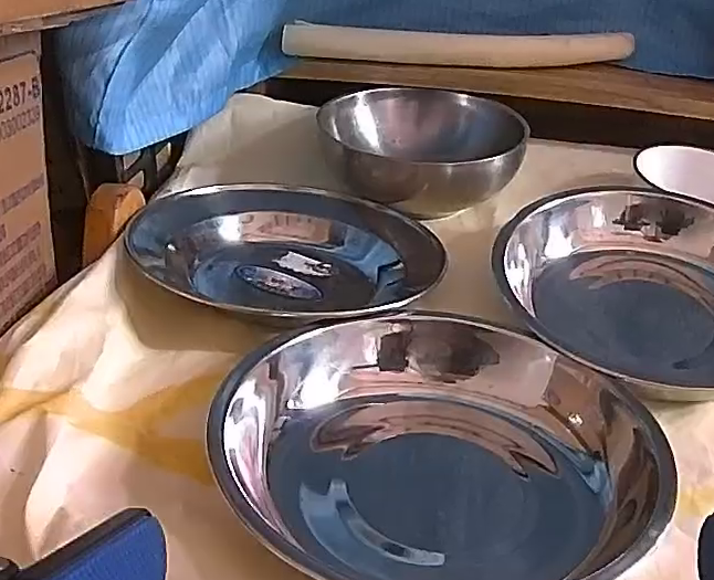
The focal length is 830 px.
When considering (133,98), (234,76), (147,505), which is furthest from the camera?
(234,76)

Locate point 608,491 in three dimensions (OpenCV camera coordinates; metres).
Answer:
(0.088, 0.070, 0.274)

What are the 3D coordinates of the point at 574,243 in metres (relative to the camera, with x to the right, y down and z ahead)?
(0.110, -0.024, 0.409)

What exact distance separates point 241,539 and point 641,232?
272 millimetres

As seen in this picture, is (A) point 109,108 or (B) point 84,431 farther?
(A) point 109,108

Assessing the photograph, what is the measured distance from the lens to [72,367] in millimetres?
296

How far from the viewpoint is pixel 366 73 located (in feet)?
1.653

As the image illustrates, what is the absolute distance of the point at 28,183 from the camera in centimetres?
33.6

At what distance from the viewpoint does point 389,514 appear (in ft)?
0.891

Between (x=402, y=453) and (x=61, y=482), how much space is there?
0.122m

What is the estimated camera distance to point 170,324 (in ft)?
1.121

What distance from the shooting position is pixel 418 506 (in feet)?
0.904

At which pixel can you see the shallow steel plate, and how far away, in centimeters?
(285, 253), 42.0 centimeters

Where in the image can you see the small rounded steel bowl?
(423,150)

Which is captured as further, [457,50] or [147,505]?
[457,50]

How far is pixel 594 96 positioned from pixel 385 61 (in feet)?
0.430

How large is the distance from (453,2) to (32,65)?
11.60 inches

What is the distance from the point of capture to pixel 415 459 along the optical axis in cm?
29.4

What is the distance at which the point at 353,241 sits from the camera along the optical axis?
0.423m
